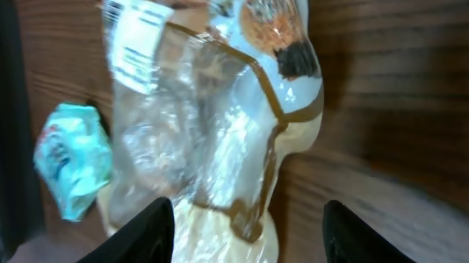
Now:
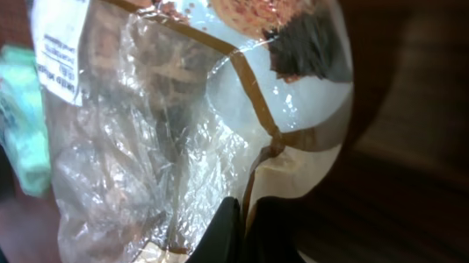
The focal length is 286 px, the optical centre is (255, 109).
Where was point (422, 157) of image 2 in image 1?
[347, 155]
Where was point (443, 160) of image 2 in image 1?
[358, 156]
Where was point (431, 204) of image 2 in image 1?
[356, 183]
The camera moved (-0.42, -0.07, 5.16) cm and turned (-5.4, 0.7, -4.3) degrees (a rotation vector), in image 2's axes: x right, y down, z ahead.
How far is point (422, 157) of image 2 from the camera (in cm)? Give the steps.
In image 1: (347, 155)
Lens distortion: small
Corrected for the turn = (347, 155) rotated by (5.4, -0.7, 4.3) degrees = (339, 134)
Disparity in x = 339 - 422 = -83 px
Pixels from centre = 339 - 255 = 84 px
Depth = (focal length × move right - pixels from centre × move ahead) / disparity = (286 × (-0.42) - 84 × 5.16) / (-83) = (-120.12 - 433.44) / (-83) = -553.56 / (-83) = 6.7 cm
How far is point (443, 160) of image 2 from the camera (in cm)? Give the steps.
In image 1: (358, 156)
Lens distortion: small
Corrected for the turn = (358, 156) rotated by (5.4, -0.7, 4.3) degrees = (350, 136)
Disparity in x = 350 - 443 = -93 px
Pixels from centre = 350 - 255 = 95 px
Depth = (focal length × move right - pixels from centre × move ahead) / disparity = (286 × (-0.42) - 95 × 5.16) / (-93) = (-120.12 - 490.2) / (-93) = -610.32 / (-93) = 6.6 cm
